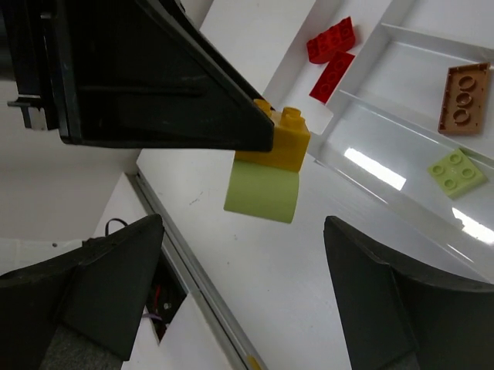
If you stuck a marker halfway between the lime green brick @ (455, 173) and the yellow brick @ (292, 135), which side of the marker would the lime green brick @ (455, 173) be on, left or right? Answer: Right.
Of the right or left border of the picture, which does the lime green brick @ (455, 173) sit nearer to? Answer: Right.
